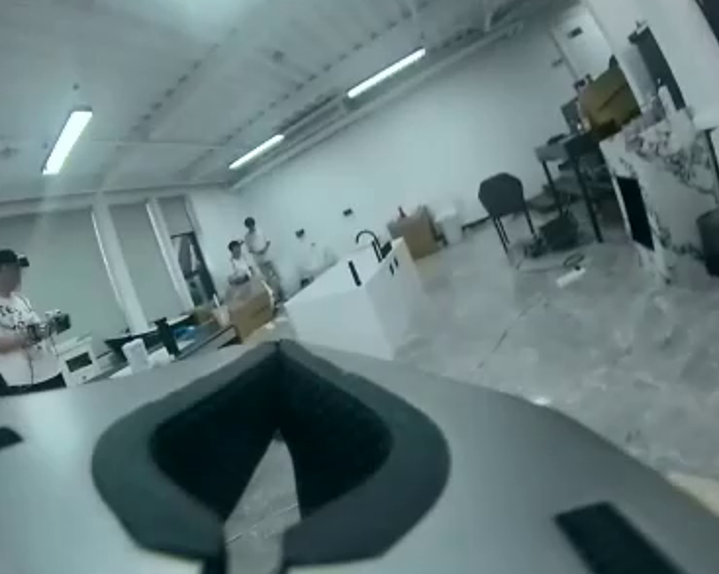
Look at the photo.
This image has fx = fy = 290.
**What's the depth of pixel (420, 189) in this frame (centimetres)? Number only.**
457.2

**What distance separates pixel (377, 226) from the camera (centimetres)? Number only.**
494.7

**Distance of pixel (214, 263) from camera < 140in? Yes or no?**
no

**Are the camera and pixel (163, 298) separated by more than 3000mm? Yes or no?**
yes

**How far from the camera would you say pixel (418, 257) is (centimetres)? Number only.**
444.7

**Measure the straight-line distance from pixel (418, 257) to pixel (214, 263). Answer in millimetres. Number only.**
3333

